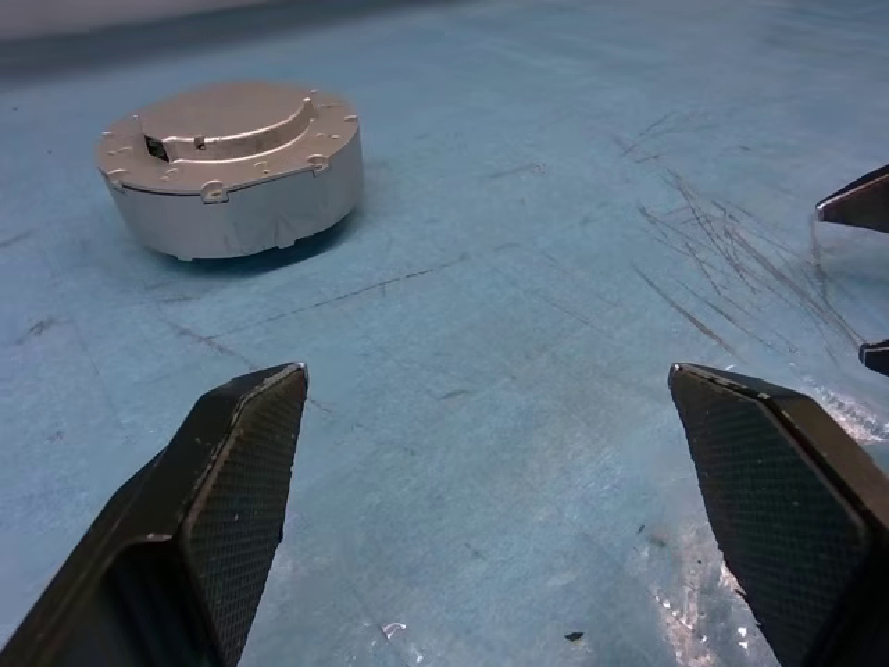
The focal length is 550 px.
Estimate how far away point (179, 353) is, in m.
0.171
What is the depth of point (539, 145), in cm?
27.1
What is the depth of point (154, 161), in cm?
19.1
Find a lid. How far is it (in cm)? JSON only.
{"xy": [222, 122], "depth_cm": 19.6}
